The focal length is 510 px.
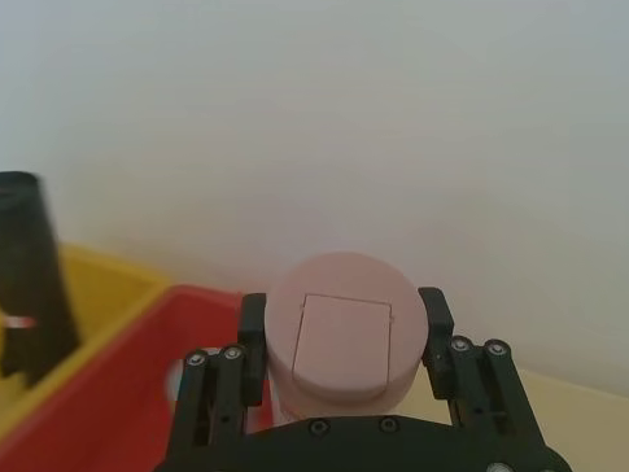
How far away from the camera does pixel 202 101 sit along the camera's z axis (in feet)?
1.145

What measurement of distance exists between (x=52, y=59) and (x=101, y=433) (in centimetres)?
27.9

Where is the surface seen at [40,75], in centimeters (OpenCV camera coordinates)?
(-21.9, -12.8, 40.3)

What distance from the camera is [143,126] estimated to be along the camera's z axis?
1.257 ft

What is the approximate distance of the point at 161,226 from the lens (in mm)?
426

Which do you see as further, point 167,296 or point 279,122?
point 167,296

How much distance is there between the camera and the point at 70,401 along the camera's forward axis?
307 millimetres

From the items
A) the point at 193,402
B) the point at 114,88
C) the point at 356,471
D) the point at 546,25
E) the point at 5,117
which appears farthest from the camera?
the point at 5,117

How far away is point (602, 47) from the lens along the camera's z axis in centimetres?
22.7

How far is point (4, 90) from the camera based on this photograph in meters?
0.431

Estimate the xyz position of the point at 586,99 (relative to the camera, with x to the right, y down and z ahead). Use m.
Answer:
(0.132, -0.066, 0.240)

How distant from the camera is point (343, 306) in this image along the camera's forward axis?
0.501 feet

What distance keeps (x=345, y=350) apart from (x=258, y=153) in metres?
0.228

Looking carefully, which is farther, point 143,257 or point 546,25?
point 143,257

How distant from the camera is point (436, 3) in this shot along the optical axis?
25.2 centimetres

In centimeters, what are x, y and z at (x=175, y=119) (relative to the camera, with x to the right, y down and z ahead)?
(-10.0, -8.4, 36.7)

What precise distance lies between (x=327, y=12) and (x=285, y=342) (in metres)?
0.206

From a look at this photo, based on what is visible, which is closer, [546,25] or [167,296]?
[546,25]

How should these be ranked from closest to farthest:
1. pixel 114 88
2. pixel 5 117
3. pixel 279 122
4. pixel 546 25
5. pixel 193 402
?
pixel 193 402
pixel 546 25
pixel 279 122
pixel 114 88
pixel 5 117

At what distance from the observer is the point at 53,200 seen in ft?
1.571

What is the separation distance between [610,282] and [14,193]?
1.153 ft

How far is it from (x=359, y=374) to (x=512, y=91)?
18.2 cm

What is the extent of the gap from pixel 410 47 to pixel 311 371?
0.639 ft
